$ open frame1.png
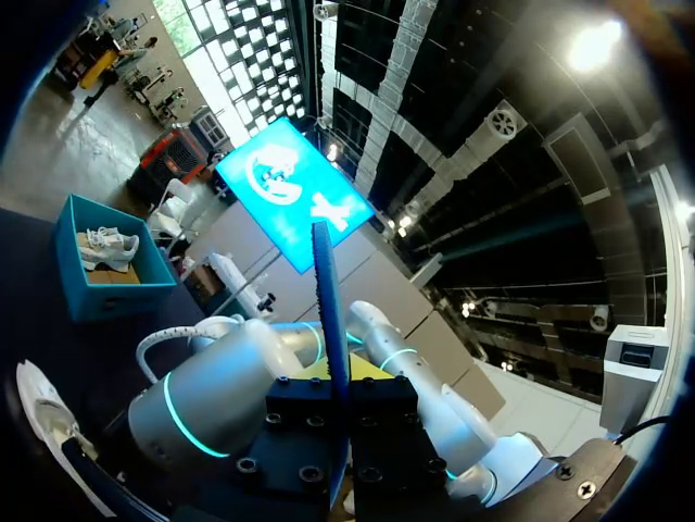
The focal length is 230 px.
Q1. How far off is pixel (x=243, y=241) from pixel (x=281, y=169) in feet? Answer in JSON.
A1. {"result_ft": 4.0}

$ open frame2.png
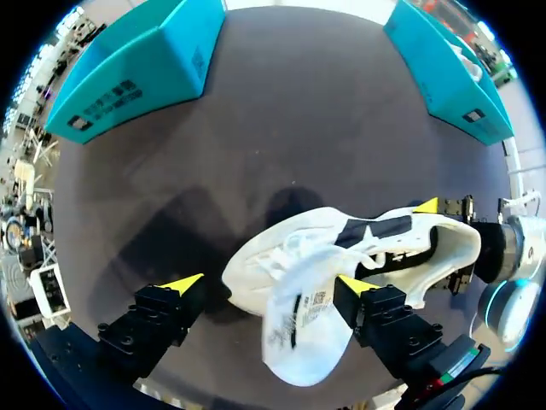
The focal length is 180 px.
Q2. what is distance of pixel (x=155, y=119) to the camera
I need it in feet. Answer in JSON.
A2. {"result_ft": 0.7}

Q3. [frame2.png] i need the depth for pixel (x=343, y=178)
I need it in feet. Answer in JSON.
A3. {"result_ft": 0.7}

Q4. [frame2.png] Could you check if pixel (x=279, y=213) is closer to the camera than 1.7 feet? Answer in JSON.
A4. {"result": true}

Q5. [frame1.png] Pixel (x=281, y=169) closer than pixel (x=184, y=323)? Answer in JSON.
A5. {"result": false}

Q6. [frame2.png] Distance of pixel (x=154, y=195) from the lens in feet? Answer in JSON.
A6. {"result_ft": 0.7}

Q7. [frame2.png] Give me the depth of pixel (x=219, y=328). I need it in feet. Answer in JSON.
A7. {"result_ft": 0.7}

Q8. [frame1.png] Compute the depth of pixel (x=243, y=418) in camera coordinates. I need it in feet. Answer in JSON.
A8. {"result_ft": 0.4}

